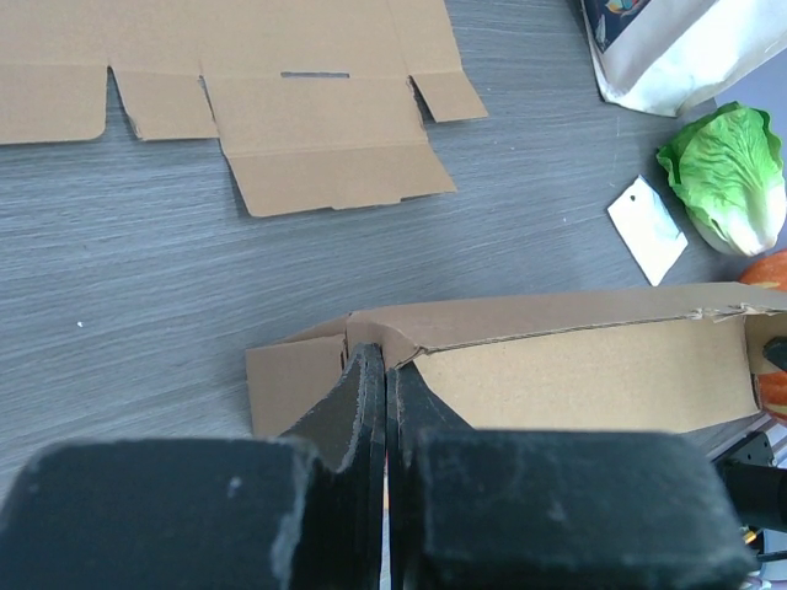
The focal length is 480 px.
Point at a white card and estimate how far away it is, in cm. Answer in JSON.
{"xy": [657, 242], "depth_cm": 55.6}
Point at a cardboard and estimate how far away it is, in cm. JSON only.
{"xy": [299, 82], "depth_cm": 38.4}
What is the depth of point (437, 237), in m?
0.419
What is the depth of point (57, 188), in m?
0.295
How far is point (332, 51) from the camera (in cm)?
40.4
